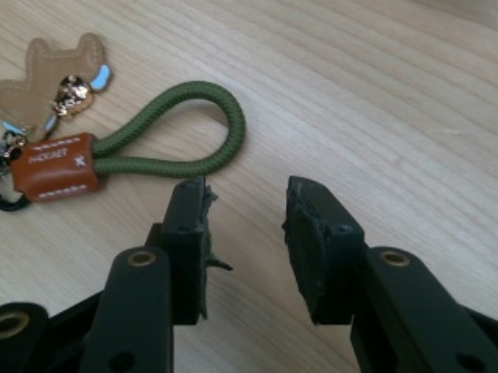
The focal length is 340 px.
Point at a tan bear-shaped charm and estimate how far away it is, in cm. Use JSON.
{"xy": [69, 73], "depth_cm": 15.1}
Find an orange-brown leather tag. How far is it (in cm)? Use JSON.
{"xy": [55, 174], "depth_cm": 13.7}
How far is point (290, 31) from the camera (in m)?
0.14
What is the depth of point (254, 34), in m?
0.14
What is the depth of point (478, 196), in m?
0.12
